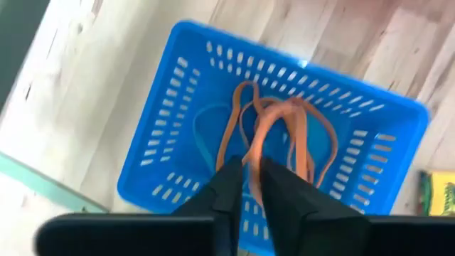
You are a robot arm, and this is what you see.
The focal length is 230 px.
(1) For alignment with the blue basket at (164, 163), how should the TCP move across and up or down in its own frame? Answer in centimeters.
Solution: left: 5.9 cm, then down: 2.8 cm
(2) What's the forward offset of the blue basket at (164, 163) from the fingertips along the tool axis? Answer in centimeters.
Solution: 5.7 cm
